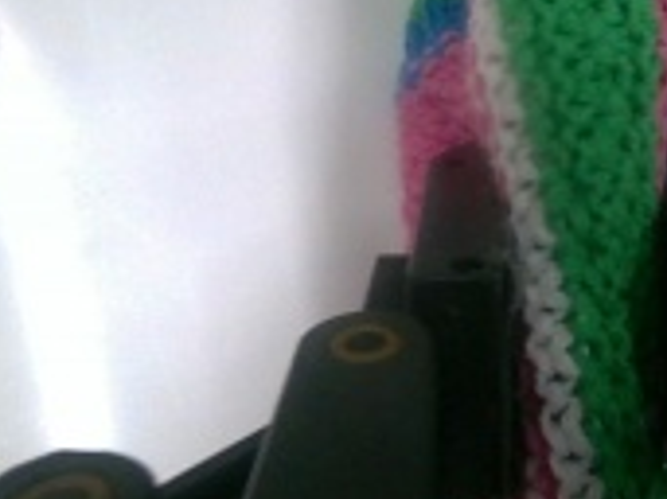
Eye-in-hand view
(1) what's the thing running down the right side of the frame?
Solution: a multicoloured knitted or crocheted item
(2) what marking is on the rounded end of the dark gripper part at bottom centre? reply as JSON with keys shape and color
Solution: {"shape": "ring", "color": "yellowish brown"}
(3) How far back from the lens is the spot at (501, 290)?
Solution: That's 7.3 cm.
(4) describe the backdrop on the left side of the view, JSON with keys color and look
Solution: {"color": "white", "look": "plain and smooth, with a bright glare at far left"}
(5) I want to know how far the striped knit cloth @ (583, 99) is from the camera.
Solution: The camera is 7.8 cm from the striped knit cloth @ (583, 99).
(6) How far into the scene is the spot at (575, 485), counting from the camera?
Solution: Around 7.7 cm.
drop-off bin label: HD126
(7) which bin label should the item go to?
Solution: HD126
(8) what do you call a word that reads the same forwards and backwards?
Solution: a palindrome
